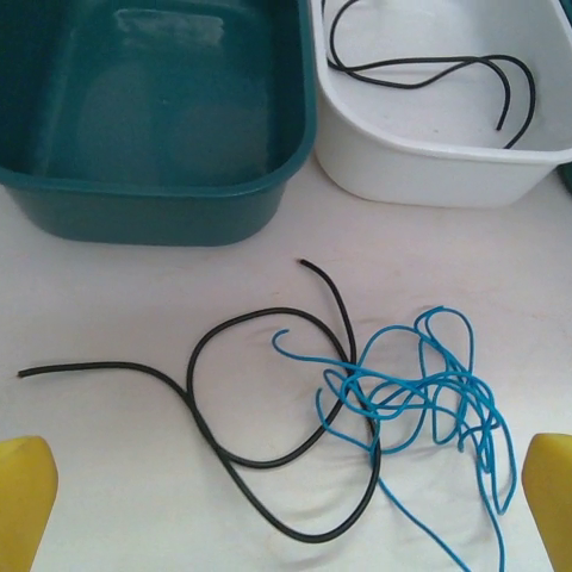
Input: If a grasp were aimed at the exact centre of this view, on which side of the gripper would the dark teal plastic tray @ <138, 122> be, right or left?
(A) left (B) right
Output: (A)
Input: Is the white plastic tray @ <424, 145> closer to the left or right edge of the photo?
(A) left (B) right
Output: (B)
